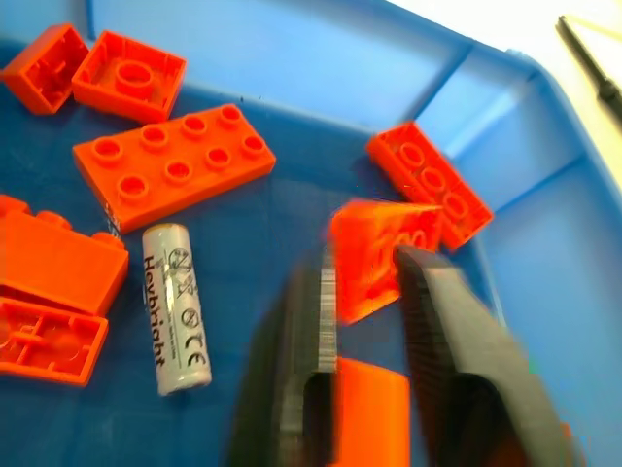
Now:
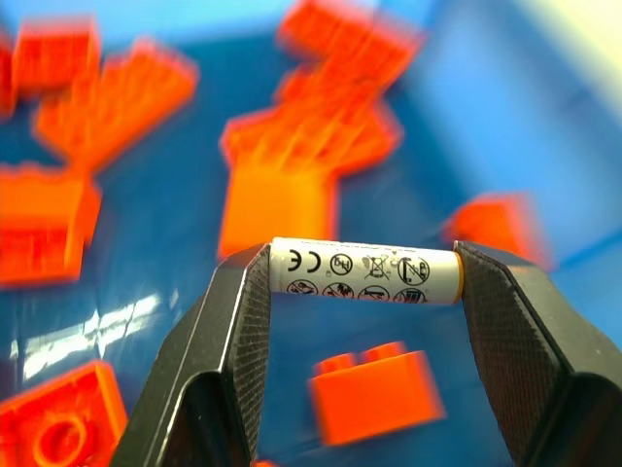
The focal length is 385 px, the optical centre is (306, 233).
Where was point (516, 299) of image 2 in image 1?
on the gripper
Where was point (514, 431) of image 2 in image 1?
on the gripper
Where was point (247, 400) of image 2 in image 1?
on the gripper
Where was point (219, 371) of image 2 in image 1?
on the gripper
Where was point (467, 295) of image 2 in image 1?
on the gripper
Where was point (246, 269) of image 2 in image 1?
on the gripper
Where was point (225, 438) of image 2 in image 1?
on the gripper
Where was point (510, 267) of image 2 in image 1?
on the gripper
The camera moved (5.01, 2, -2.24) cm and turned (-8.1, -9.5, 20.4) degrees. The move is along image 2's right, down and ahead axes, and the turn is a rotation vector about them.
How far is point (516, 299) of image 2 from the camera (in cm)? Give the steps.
In image 1: it moves with the camera, so can't triangulate
Depth by eye ~ 6.9 cm
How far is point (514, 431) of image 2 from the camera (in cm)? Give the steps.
In image 1: it moves with the camera, so can't triangulate
Depth by eye ~ 6.8 cm
